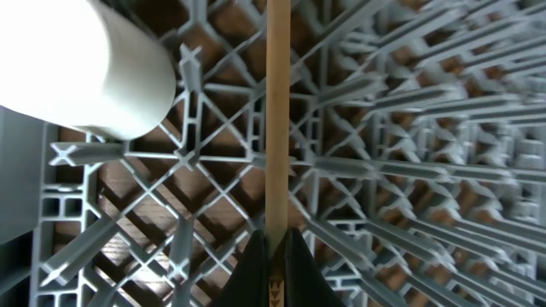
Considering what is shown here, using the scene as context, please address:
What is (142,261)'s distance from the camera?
7.62 inches

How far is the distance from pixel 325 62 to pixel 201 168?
13.4 centimetres

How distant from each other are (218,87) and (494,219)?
1.005ft

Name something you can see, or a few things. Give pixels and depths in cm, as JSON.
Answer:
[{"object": "cup", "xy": [94, 69], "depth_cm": 11.3}, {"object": "chopstick", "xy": [277, 111], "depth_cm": 8.9}]

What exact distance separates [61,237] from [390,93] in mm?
288

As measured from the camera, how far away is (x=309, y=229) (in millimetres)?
234

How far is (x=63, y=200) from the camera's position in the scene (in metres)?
0.190

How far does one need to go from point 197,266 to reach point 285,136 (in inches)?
6.69

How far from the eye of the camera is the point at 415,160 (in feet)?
0.845

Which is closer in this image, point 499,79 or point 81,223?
point 81,223

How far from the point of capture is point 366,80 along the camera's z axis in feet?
0.542

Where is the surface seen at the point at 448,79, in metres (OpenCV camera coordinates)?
(0.168, -0.068, 0.259)

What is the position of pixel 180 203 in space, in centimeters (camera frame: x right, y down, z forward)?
(-7.1, 4.0, 21.7)

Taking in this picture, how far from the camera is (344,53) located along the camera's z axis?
24.5cm

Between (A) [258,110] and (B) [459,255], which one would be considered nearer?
(A) [258,110]

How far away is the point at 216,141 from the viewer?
0.219m

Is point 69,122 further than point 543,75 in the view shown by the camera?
No

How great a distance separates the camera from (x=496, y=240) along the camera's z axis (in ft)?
0.815
